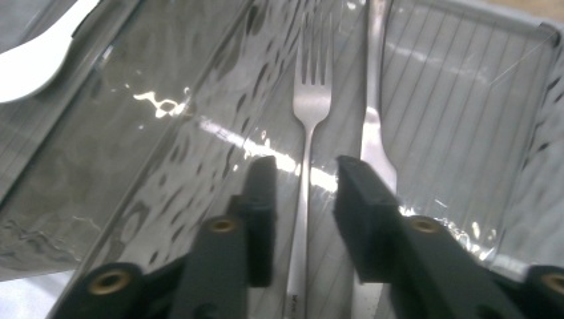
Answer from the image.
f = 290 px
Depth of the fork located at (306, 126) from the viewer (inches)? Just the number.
7
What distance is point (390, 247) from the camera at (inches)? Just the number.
3
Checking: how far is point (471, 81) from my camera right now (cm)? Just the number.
18
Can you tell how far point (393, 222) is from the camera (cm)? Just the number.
7
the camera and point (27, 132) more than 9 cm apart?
yes
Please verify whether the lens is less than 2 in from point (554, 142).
no
